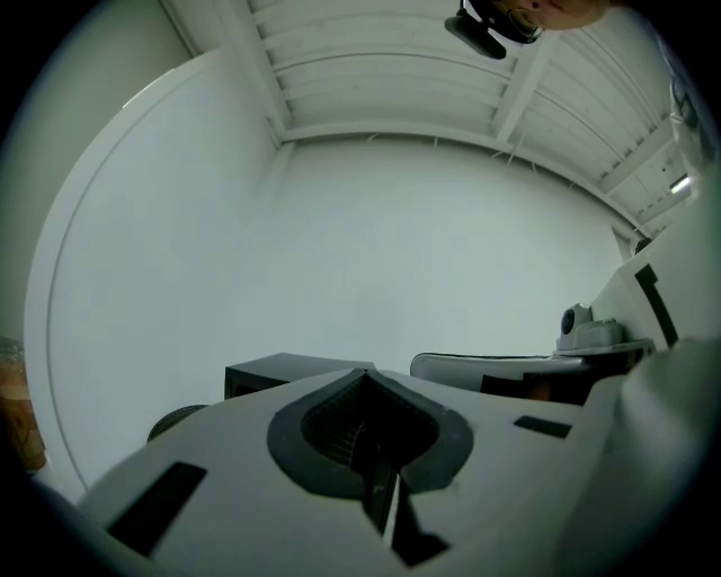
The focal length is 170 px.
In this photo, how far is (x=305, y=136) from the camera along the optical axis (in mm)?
1193

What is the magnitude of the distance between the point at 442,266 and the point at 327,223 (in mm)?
749

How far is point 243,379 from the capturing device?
30.3cm

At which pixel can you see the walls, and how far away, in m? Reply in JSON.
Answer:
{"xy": [373, 247], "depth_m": 0.982}

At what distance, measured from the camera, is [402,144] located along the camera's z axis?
1.202m

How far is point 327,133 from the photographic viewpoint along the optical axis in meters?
1.172

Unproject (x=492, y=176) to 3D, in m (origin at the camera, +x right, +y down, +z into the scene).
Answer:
(1.123, -0.957, 1.084)

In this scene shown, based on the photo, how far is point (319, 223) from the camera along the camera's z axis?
1032 millimetres

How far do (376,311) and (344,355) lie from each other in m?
0.287

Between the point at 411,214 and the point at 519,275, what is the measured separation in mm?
841

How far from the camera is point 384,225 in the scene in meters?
1.014

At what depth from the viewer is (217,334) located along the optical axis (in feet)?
2.703

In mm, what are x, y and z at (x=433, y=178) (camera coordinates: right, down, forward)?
(537, -822, 1094)

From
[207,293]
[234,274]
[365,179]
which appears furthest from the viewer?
[365,179]

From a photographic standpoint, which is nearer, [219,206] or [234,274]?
[219,206]

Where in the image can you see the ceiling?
(373, 68)

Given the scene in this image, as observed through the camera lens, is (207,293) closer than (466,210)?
Yes

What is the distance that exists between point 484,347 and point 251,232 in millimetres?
1617

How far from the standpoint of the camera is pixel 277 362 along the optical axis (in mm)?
467
